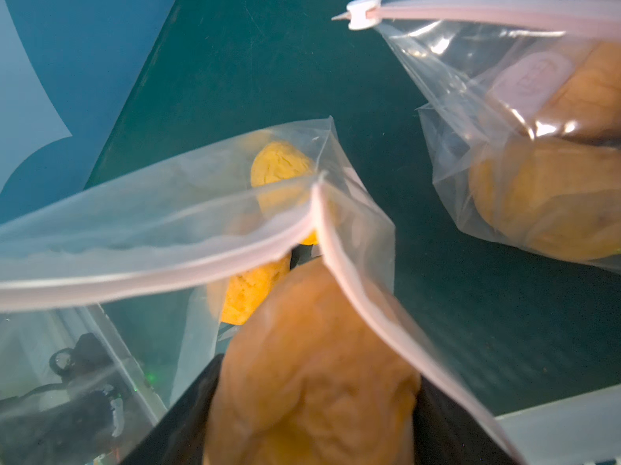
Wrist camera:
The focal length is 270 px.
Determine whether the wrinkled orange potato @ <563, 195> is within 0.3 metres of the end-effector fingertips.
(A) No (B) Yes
B
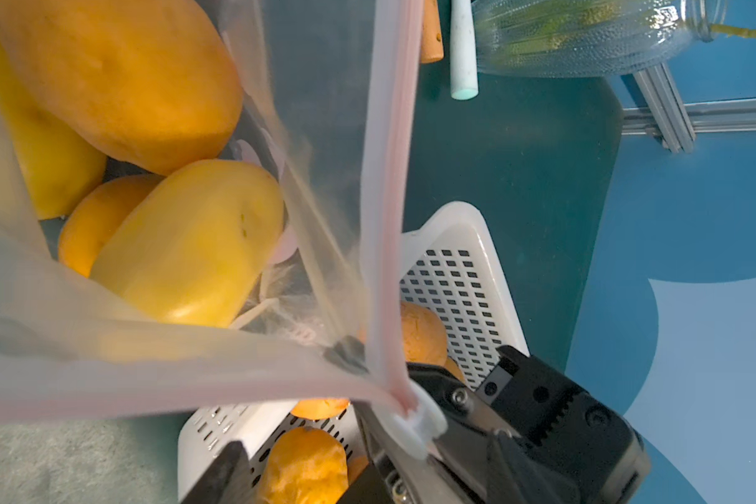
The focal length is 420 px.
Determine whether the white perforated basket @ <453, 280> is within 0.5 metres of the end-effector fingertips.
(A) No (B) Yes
B
